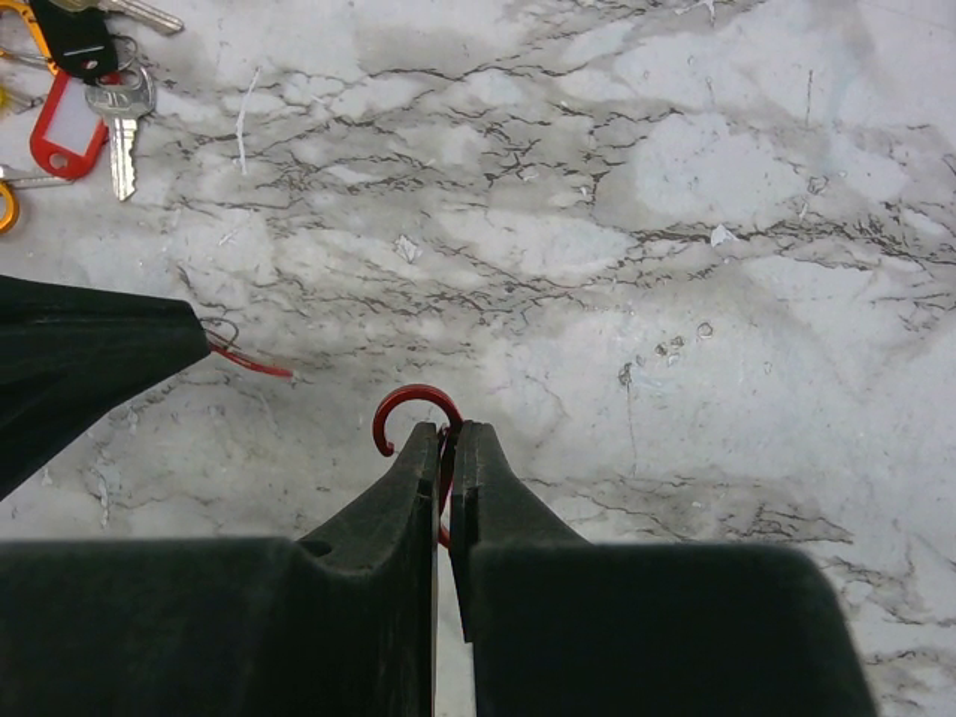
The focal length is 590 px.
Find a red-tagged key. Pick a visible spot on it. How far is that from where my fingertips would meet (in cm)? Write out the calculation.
Where the fingertips would meet: pixel (453, 433), depth: about 14.9 cm
Red-tagged key: pixel (67, 138), depth: about 22.9 cm
Forward = object depth - fingertip depth = 22.9 - 14.9 = 8.0 cm
Right of the fingertips: about -15.6 cm
Down from the fingertips: about -10.6 cm
Distance = sqrt(forward^2 + right^2 + down^2) = sqrt(8.0^2 + (-15.6)^2 + (-10.6)^2) = 20.5 cm
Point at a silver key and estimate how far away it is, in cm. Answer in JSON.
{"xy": [121, 105], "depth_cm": 23.0}
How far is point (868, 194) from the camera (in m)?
0.23
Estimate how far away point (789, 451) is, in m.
0.23
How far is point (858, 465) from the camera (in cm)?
23.0
